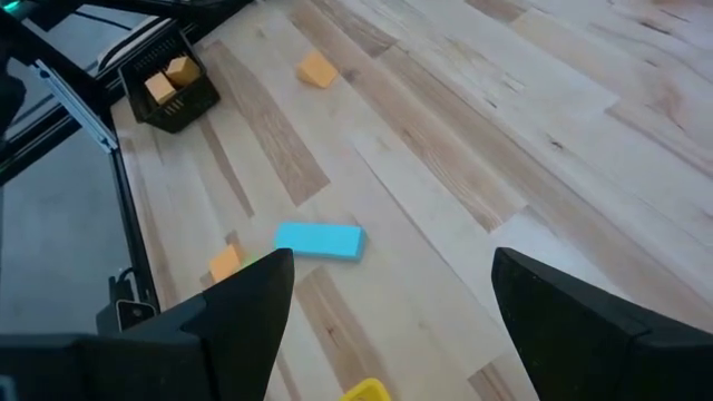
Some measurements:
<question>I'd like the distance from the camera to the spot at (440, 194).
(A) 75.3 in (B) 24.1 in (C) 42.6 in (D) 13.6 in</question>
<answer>D</answer>
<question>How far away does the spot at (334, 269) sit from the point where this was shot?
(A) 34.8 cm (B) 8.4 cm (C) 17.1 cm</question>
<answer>A</answer>
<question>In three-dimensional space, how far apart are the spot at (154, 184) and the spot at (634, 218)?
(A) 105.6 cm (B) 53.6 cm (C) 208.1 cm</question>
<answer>B</answer>
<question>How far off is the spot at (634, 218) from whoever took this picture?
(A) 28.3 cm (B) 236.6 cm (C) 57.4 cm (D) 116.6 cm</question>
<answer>A</answer>
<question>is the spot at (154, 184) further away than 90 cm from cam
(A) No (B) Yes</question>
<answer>A</answer>
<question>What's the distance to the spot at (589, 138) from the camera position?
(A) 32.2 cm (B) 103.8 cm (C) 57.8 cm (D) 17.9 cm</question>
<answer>A</answer>
